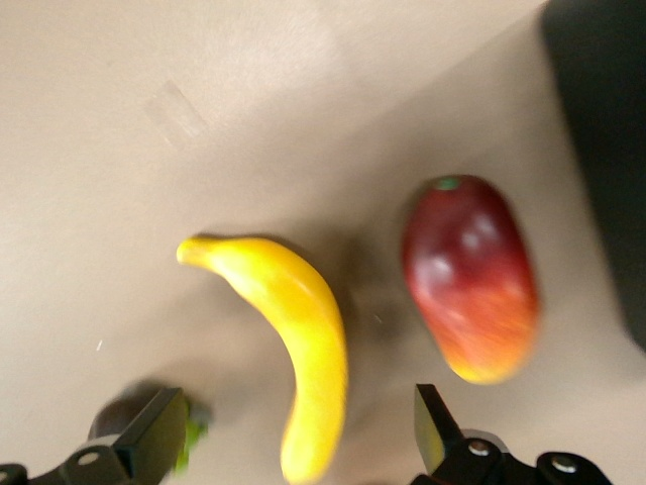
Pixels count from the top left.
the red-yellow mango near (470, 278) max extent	5 inches
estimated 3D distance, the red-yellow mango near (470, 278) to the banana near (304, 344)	4 inches
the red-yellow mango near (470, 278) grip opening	2 inches
